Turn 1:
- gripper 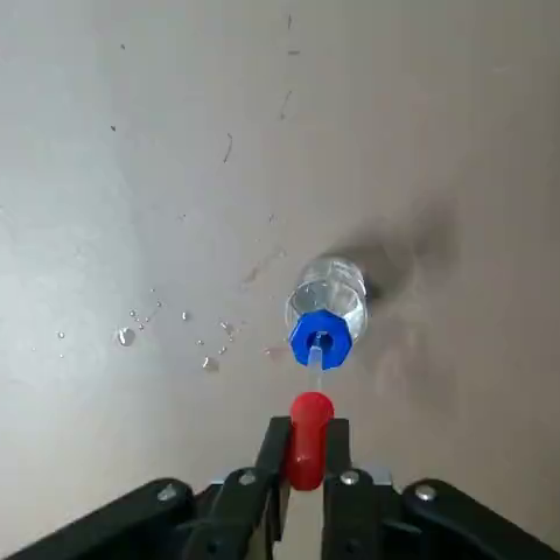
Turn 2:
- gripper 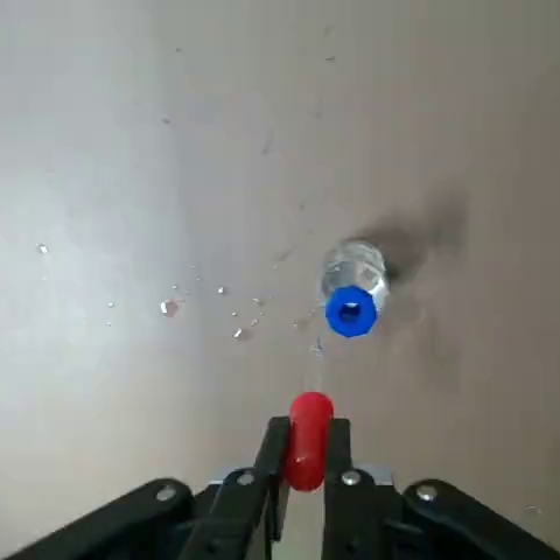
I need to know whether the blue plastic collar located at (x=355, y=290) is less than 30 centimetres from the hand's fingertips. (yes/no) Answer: Yes.
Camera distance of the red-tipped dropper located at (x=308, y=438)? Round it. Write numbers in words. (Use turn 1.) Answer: Fourteen centimetres.
